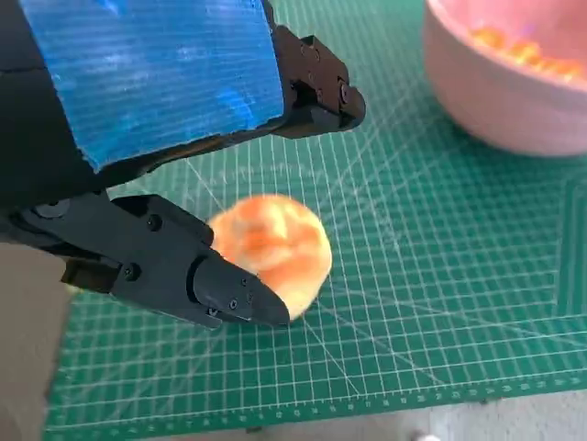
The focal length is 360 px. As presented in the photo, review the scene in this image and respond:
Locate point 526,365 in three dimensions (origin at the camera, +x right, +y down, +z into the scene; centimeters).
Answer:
(13.5, 8.2, 20.6)

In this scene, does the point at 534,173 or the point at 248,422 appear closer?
the point at 248,422

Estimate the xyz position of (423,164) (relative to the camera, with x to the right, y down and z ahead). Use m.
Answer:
(0.104, -0.046, 0.285)

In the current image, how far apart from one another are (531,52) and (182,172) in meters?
0.310

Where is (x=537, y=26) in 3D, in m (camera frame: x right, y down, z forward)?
(0.220, -0.177, 0.321)

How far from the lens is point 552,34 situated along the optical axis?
31.6cm

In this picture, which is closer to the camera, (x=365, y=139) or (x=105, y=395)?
(x=105, y=395)

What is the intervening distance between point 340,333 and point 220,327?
7.3 centimetres

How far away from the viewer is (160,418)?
19.2 centimetres

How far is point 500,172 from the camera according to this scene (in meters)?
0.281

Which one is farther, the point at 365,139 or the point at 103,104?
the point at 365,139

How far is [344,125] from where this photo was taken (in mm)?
126

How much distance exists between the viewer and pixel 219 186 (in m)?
0.275

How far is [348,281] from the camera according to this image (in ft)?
0.765

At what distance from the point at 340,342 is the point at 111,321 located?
141 millimetres

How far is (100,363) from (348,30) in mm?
378

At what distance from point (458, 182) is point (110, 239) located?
262 mm

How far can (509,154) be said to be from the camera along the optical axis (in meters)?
0.290

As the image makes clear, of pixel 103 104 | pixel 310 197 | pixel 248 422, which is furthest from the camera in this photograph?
pixel 310 197

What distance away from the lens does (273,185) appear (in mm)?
275

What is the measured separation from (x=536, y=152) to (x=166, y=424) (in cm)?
29.1

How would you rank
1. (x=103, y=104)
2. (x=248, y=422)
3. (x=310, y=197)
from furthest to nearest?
1. (x=310, y=197)
2. (x=248, y=422)
3. (x=103, y=104)

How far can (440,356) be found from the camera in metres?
0.209
